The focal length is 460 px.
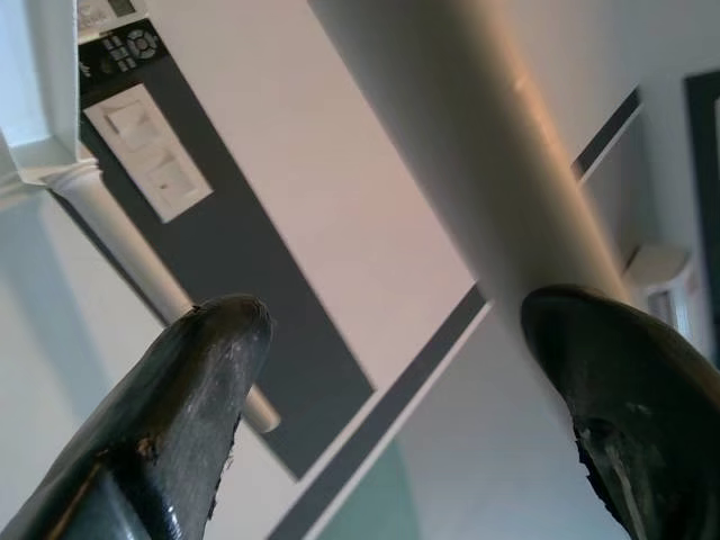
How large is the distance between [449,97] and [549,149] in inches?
0.89

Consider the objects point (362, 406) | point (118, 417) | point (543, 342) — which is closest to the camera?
point (118, 417)

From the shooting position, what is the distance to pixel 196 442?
6.5 cm

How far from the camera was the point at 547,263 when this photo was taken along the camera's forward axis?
0.097m

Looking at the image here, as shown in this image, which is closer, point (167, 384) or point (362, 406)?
point (167, 384)

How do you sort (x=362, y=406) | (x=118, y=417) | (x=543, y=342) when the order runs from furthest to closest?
(x=362, y=406)
(x=543, y=342)
(x=118, y=417)

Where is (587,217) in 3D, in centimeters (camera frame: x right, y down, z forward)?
(4.7, -0.9, 9.5)

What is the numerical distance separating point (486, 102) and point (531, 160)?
0.58 inches

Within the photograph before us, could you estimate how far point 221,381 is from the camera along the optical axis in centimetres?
7.4

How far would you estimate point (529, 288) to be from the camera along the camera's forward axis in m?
0.099

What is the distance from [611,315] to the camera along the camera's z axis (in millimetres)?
76

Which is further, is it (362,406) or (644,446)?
(362,406)

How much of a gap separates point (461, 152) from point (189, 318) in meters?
0.060

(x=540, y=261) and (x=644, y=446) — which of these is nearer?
(x=644, y=446)

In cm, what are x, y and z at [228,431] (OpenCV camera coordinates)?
(-2.2, 2.9, 7.7)

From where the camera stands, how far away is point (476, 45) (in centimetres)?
8.2

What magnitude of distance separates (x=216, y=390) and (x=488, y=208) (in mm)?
64

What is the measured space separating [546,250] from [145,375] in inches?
3.11

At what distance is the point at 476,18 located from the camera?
80mm

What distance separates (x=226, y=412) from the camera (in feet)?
0.248

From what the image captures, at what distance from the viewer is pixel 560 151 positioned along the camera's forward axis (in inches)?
3.61

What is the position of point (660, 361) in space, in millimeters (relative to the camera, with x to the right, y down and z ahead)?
(43, 14, 65)
